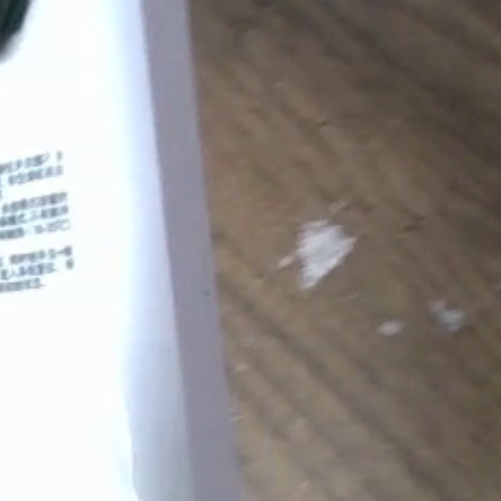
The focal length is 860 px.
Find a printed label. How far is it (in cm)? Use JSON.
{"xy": [12, 224], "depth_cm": 13.6}
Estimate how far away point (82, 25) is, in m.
0.13
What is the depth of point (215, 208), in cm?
27.2
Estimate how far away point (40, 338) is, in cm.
13.5
